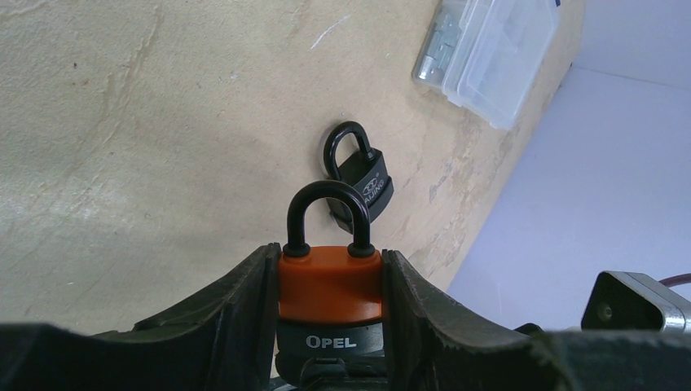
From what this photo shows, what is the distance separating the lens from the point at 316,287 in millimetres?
129

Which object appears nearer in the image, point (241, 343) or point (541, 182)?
point (241, 343)

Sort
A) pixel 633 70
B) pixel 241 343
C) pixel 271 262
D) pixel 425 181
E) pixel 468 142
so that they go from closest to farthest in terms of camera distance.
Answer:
pixel 241 343, pixel 271 262, pixel 425 181, pixel 468 142, pixel 633 70

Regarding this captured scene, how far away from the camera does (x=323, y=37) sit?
0.21 m

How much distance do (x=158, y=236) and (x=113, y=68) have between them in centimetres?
8.4

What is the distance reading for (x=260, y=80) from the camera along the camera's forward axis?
7.35 inches

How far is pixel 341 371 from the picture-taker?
0.16 meters

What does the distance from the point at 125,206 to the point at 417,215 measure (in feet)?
1.11

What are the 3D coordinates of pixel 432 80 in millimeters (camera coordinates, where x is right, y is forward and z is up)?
(66, 285, 97)

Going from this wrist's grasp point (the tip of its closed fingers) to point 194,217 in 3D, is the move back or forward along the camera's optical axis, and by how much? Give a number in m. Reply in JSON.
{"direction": "forward", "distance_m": 0.043}

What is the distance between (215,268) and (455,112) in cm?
30.4

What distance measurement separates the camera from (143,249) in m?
0.18

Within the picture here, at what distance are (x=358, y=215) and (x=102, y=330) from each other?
0.494ft

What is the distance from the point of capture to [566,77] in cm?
79.8

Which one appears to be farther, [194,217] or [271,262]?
[194,217]

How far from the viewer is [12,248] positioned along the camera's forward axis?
13.5 centimetres

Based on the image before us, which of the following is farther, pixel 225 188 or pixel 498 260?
pixel 498 260

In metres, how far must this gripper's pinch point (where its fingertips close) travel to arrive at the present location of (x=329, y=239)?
0.16

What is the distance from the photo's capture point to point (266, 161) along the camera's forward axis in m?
0.21

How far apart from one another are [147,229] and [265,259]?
0.293ft

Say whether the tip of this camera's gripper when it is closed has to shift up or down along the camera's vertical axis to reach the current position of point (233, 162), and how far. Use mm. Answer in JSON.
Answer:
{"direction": "up", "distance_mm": 44}

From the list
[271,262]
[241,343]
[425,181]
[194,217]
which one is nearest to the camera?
[241,343]

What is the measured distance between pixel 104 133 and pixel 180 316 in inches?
4.14

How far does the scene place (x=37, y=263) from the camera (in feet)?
0.47

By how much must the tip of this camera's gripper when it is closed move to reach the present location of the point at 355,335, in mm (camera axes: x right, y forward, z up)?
(10, -16, -27)

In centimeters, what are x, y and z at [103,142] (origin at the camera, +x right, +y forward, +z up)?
(-10.2, 14.2, 2.3)

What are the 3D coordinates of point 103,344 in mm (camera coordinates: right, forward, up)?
(-29, 41, -17)
